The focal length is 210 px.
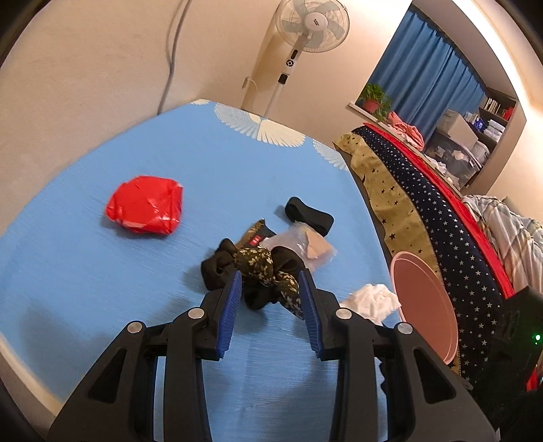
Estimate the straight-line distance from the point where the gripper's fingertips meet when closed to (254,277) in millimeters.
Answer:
26

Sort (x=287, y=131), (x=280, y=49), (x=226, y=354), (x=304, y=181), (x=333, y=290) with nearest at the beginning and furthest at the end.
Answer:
(x=226, y=354) → (x=333, y=290) → (x=304, y=181) → (x=287, y=131) → (x=280, y=49)

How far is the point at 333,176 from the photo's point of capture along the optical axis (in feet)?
1.47

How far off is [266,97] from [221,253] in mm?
1518

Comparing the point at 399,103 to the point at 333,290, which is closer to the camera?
the point at 333,290

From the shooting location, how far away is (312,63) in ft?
3.79

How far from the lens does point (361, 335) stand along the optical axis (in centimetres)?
6.4

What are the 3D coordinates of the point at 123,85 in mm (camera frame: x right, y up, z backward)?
(-214, 196, -194)

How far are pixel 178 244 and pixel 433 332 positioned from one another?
1.696 feet

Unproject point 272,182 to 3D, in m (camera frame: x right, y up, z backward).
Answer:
(0.000, 0.064, -0.331)

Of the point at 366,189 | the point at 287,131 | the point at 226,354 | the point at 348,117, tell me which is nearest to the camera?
the point at 226,354

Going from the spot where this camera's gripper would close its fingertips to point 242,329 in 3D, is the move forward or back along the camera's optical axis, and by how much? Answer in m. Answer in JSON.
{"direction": "forward", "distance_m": 0.021}

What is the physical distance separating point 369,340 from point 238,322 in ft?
0.39

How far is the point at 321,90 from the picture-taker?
129.7cm

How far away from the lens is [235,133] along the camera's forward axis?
42.0 centimetres

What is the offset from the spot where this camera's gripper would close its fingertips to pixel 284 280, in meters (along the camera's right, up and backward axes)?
(0.009, -0.006, -0.012)

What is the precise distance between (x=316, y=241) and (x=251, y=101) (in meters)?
1.49

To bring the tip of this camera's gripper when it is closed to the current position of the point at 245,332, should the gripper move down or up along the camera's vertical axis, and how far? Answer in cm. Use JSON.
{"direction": "down", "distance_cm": 5.3}

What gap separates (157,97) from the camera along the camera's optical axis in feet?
1.01

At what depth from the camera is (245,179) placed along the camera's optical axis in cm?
30.6

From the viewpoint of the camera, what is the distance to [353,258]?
27.3 cm

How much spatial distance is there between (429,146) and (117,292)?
292.3cm

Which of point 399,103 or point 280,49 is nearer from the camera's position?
point 280,49

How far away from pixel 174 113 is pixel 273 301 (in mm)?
414

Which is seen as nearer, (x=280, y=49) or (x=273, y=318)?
(x=273, y=318)

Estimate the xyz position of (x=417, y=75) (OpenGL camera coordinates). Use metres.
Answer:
(1.640, 1.640, -1.472)

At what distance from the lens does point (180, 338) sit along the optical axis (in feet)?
0.20
